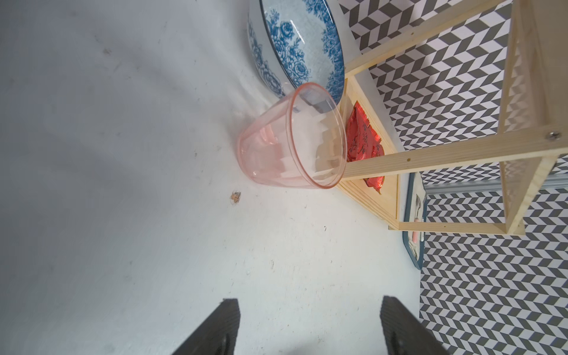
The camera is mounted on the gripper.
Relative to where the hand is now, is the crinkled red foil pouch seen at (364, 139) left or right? right
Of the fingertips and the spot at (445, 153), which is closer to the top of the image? the spot at (445, 153)
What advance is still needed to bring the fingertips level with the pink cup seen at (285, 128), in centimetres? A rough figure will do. approx. 7 centimetres
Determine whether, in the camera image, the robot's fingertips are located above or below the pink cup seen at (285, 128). below
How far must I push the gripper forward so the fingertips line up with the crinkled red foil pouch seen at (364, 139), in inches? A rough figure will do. approx. 9 inches
